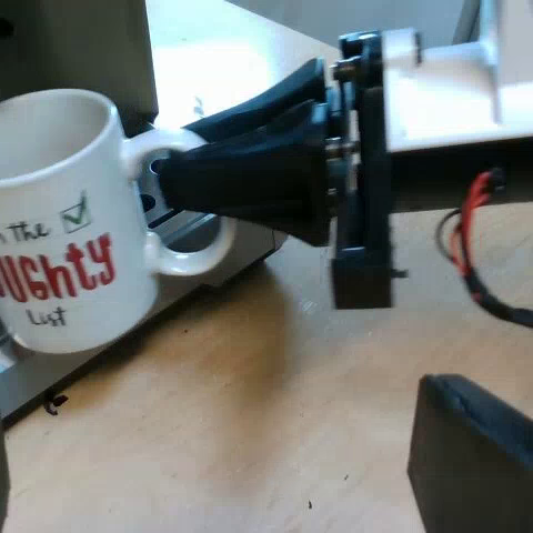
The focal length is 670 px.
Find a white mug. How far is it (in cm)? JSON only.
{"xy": [33, 177], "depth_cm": 24.5}
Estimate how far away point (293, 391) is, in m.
0.386
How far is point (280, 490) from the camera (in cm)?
34.2
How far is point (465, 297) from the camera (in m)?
0.445
